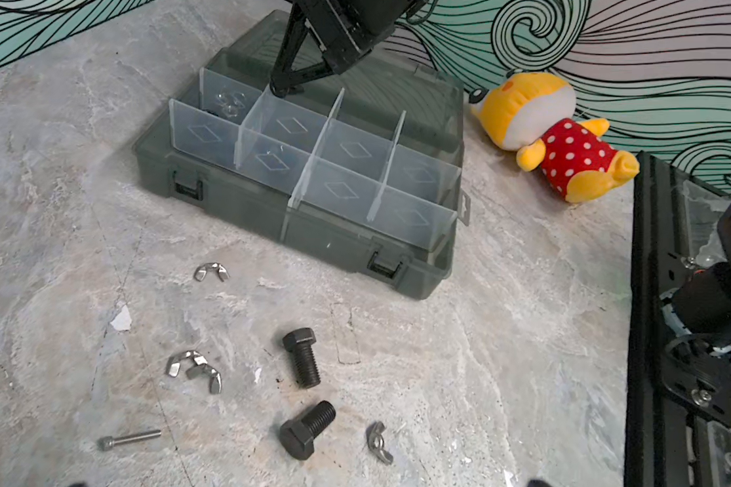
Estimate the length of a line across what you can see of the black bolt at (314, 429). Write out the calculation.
Physical size ≈ 4.0 cm
Opposite edges: (285, 447), (334, 418)
Apparent size = √((334 - 285)² + (447 - 418)²) = 57 px
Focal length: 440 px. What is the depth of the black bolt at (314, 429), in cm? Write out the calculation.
Depth = focal length × physical size / apparent size = 440 × 4.0 / 57 = 30.9 cm
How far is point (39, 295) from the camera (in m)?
0.341
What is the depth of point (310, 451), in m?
0.300
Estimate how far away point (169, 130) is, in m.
0.424
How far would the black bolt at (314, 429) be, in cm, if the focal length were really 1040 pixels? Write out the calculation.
Depth = focal length × physical size / apparent size = 1040 × 4.0 / 57 = 73.0 cm
